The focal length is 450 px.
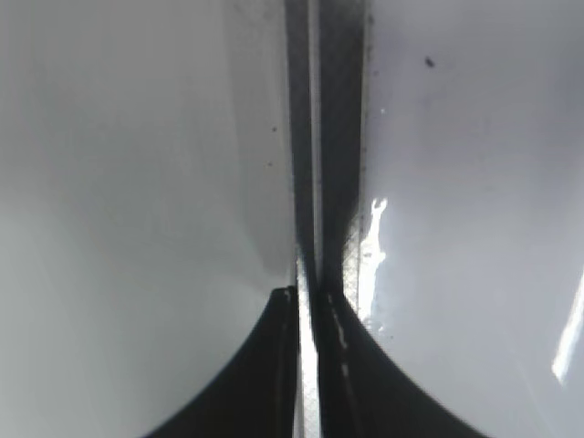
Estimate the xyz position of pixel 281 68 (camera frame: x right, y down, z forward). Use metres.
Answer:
(-0.002, -0.028, 0.092)

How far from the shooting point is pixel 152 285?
121 mm

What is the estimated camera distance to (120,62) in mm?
93

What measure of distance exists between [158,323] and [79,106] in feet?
0.206

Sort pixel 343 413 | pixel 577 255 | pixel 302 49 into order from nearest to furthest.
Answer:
pixel 343 413
pixel 302 49
pixel 577 255

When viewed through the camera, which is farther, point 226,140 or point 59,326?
point 59,326

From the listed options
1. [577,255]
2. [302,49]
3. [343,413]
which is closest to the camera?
[343,413]

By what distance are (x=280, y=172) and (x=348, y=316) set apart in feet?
0.118

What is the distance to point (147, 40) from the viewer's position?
3.57 inches

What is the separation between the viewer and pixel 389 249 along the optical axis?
0.370 ft

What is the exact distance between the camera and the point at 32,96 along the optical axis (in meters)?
0.098

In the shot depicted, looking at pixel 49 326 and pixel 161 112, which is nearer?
pixel 161 112

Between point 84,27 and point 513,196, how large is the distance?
0.100 m

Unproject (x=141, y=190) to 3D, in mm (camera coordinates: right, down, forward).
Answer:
(-36, -3, 107)

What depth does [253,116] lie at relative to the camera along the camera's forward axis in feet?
0.318

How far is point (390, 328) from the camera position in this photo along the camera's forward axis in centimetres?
12.5

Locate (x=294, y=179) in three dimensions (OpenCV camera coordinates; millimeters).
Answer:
(1, -6, 104)

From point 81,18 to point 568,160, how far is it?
0.108 metres

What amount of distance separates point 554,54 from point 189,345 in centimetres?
11.7

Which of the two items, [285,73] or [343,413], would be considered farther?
[285,73]

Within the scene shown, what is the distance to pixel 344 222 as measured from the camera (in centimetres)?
10.9

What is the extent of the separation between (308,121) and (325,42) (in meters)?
0.017

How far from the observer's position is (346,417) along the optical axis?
0.066 m
